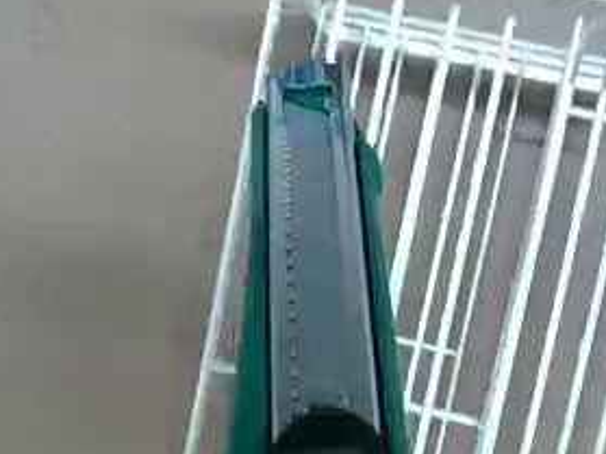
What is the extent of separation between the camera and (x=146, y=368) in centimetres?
45.0

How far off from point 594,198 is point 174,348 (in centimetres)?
23.1

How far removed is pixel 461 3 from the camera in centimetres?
30.6

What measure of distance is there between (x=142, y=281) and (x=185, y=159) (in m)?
0.068

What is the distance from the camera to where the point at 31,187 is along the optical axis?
0.452m

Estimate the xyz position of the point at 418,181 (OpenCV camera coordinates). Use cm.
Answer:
(5.9, -2.3, 42.4)

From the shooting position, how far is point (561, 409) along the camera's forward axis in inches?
16.78

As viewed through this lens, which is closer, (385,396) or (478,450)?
(385,396)

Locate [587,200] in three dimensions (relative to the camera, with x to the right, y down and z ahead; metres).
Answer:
(0.146, -0.013, 0.420)

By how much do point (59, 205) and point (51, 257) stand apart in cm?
2.8

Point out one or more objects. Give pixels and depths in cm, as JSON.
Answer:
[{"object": "slim dark-green utility knife", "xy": [316, 318], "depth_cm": 15.7}]

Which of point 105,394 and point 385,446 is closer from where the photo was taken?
point 385,446

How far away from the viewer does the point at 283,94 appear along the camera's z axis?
20.0 centimetres

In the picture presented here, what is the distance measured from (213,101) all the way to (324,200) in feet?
0.897

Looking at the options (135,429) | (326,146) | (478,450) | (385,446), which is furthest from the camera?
(135,429)

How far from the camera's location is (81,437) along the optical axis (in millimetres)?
455

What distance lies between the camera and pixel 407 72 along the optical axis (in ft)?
1.397

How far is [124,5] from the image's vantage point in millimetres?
443
